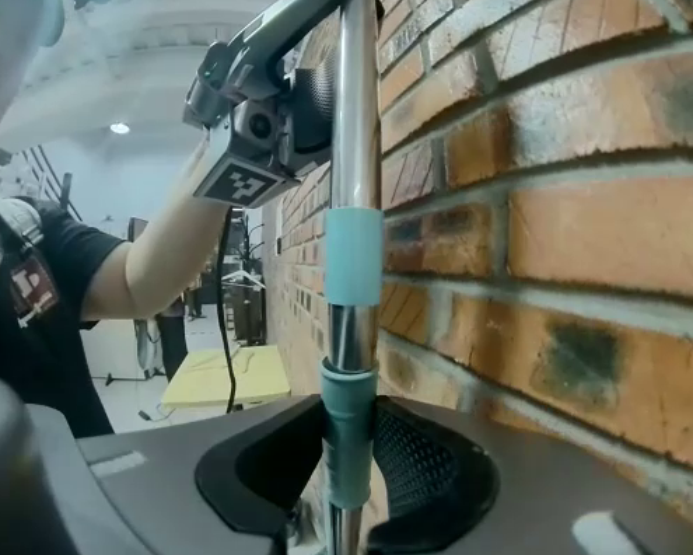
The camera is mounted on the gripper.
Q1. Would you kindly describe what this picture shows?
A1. A shiny metal pole with teal sections is held upright between black gripper jaws beside a brick wall, while a person in a dark short-sleeved top reaches up near another gripping device on the pole.

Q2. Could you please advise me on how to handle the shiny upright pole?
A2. Grip it firmly around one of its teal sections and keep it upright so it doesn't scrape the brick wall.

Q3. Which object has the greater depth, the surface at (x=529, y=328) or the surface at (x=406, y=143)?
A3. the surface at (x=406, y=143)

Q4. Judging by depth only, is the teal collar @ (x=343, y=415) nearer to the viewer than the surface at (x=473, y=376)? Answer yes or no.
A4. yes

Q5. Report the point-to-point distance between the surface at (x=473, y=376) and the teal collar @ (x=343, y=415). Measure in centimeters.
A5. roughly 9.0cm

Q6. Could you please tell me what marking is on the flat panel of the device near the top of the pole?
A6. A blocky black-and-white pattern

